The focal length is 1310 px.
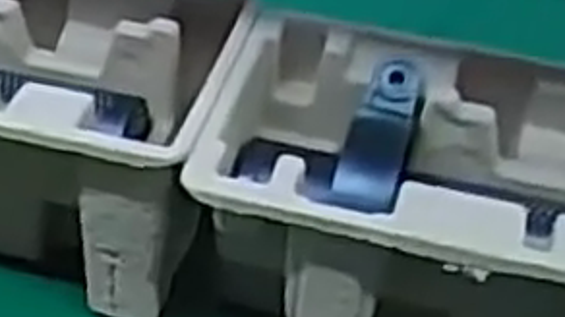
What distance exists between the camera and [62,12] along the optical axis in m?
0.64

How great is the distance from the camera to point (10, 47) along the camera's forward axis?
2.012 ft

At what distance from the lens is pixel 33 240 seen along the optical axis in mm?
607

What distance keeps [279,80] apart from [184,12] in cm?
5.8

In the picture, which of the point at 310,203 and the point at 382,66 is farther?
the point at 382,66

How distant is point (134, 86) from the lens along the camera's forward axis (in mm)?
606

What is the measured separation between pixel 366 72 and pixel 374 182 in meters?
0.08

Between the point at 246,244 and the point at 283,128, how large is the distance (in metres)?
0.10

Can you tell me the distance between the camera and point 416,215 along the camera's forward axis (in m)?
0.50

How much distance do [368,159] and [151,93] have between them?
0.12 m

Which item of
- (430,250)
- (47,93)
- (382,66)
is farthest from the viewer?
(382,66)

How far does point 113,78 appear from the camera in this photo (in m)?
0.61

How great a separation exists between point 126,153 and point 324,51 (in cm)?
12.4

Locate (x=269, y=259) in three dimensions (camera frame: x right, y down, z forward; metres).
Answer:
(-0.005, 0.042, 0.540)

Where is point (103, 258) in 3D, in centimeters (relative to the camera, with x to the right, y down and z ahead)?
(-7.8, 4.4, 57.0)

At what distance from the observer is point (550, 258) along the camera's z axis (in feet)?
1.62

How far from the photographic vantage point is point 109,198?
54.9 centimetres

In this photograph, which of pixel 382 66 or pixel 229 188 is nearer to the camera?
pixel 229 188

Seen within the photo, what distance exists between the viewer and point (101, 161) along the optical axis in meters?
0.53

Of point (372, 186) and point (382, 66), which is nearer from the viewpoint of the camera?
point (372, 186)

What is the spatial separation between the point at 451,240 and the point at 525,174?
108 mm

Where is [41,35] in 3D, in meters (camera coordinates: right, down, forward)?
(-0.118, -0.060, 0.638)

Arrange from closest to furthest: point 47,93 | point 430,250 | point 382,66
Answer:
point 430,250 < point 47,93 < point 382,66
